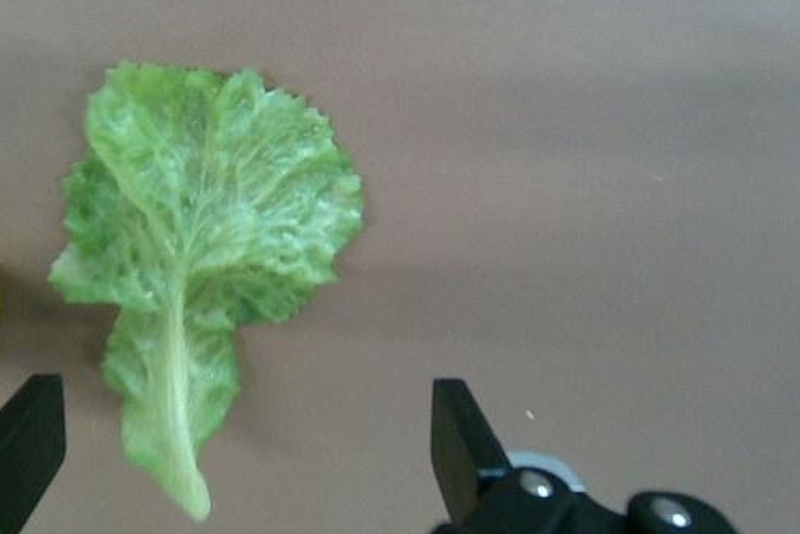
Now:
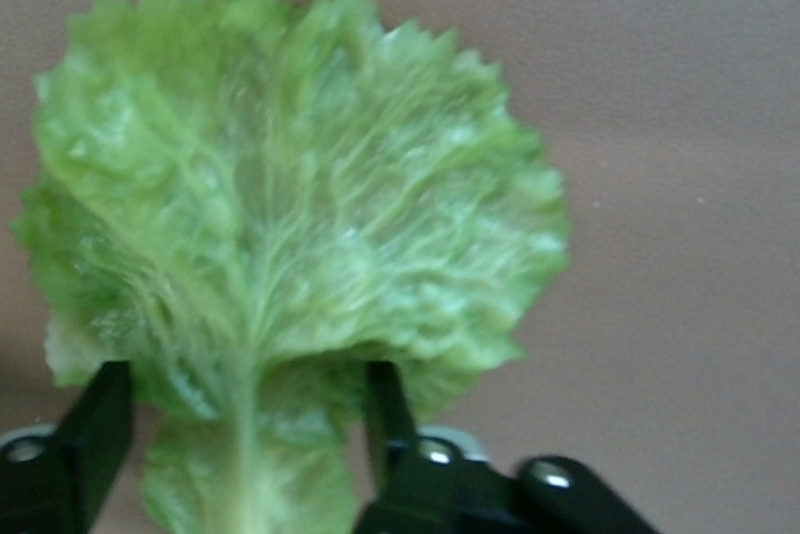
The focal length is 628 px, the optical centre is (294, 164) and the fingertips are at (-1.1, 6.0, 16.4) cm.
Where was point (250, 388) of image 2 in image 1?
[181, 291]
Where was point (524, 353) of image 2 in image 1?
[337, 276]
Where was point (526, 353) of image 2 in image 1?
[338, 276]
